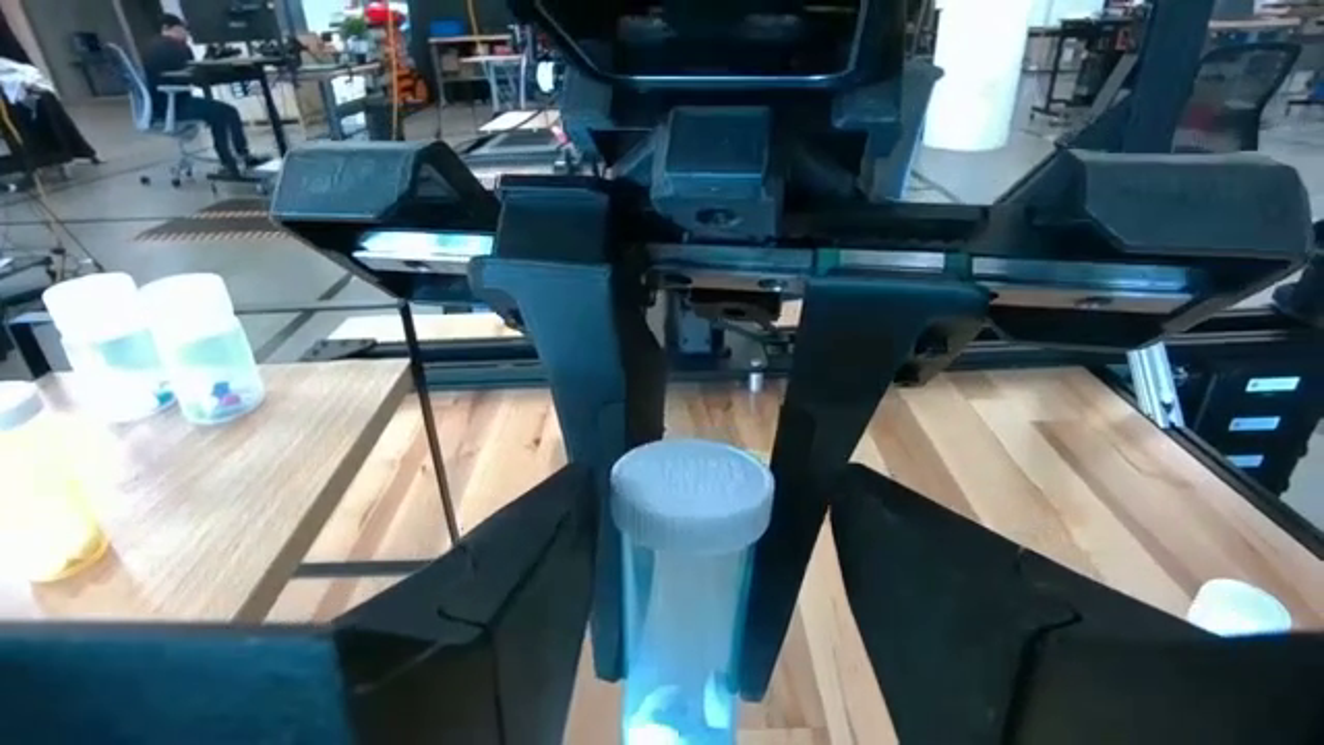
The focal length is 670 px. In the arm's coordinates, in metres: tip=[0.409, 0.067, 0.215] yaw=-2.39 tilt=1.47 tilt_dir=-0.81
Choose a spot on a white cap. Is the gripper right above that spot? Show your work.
White cap: pixel (691, 485)
Where the gripper would land: (728, 494)
Gap right in the picture ≈ -0.005 m
Gap up in the picture ≈ 0.002 m
Picture right, in the arm's axes = (cos(yaw), sin(yaw)) = (cos(-2.39), sin(-2.39)) = (-0.731, -0.683)
Picture up, in the arm's axes = (-sin(yaw), cos(yaw)) = (0.683, -0.731)
Move = gap right × picture right + gap up × picture up = -0.005 × (-0.731, -0.683) + 0.002 × (0.683, -0.731) = (0.005, 0.002) m
Target = tip + move = (0.409, 0.067) + (0.005, 0.002) = (0.414, 0.069) m
Distance to move = √(0.005² + 0.002²) = 0.005 m
Lined up (within 0.02 m)? 0.005 < 0.02, so yes
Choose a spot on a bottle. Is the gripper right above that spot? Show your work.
Bottle: pixel (52, 539)
Where the gripper would land: (728, 494)
Gap right in the picture ≈ -0.218 m
Gap up in the picture ≈ 0.085 m (measured in the arm's xy plane; from this camera angle, the point appears below the landing spot)
Picture right, in the arm's axes = (cos(yaw), sin(yaw)) = (cos(-2.39), sin(-2.39)) = (-0.731, -0.683)
Picture up, in the arm's axes = (-sin(yaw), cos(yaw)) = (0.683, -0.731)
Move = gap right × picture right + gap up × picture up = -0.218 × (-0.731, -0.683) + 0.085 × (0.683, -0.731) = (0.217, 0.087) m
Target = tip + move = (0.409, 0.067) + (0.217, 0.087) = (0.626, 0.154) m
Distance to move = √(0.217² + 0.087²) = 0.234 m
Lined up (within 0.02 m)? 0.234 ≥ 0.02, so no
